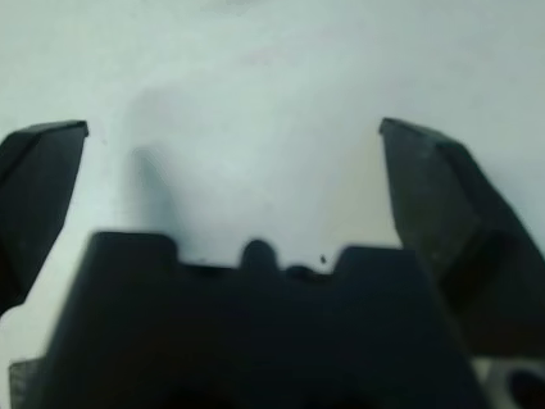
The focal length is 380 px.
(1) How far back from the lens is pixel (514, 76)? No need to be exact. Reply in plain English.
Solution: The camera is 12 cm from pixel (514, 76).
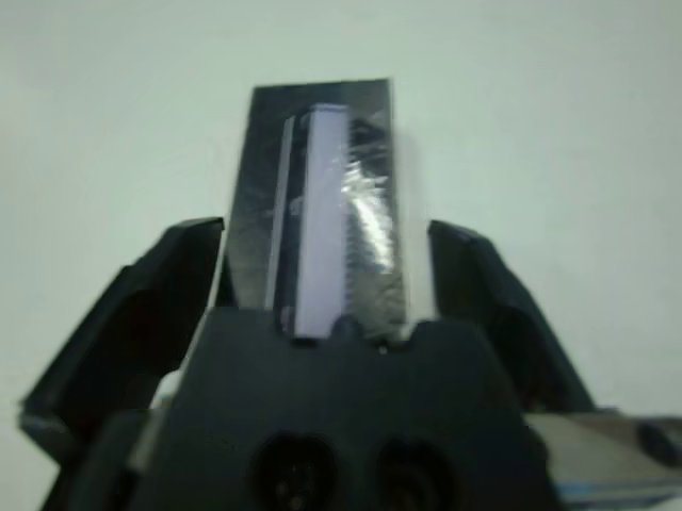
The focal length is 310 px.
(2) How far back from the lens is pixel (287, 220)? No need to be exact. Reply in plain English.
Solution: The camera is 9 cm from pixel (287, 220).
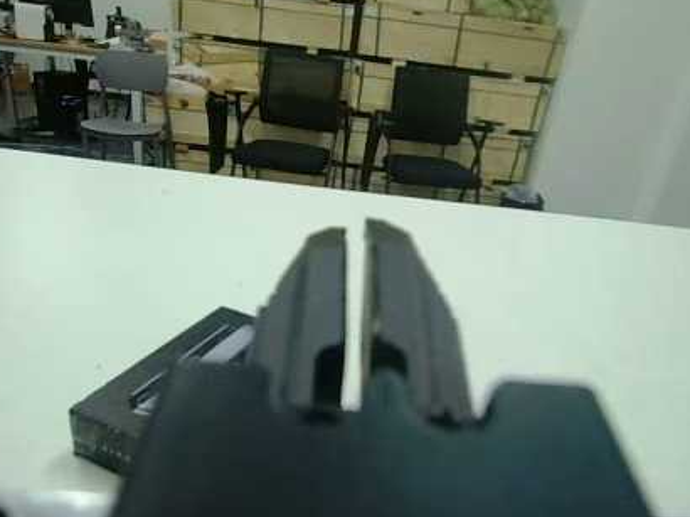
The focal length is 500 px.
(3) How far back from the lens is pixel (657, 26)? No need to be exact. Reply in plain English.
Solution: The camera is 193 cm from pixel (657, 26).
